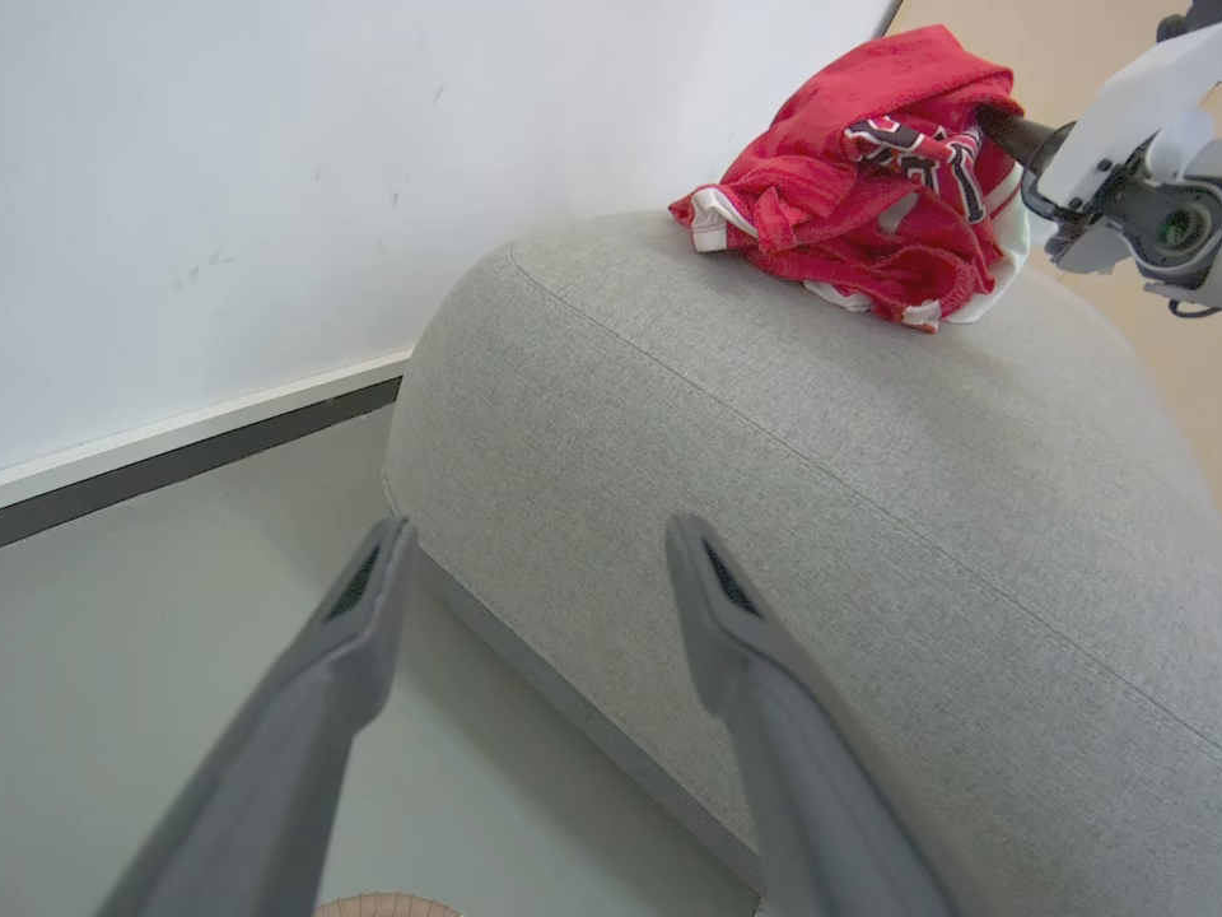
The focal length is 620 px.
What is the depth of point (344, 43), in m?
0.462
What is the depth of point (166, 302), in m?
0.481
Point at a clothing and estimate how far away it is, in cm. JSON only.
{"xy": [866, 205], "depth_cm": 35.3}
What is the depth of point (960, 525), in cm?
30.0
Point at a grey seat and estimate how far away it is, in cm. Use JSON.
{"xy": [946, 482], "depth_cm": 31.2}
